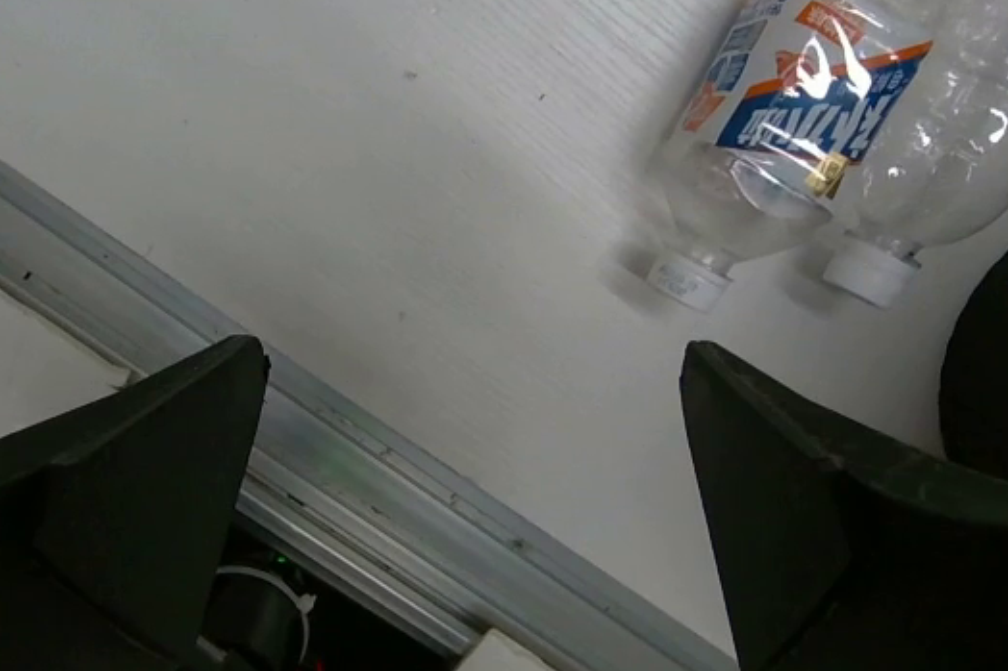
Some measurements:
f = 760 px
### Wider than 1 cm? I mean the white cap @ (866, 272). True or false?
true

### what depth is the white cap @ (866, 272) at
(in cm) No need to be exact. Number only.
31

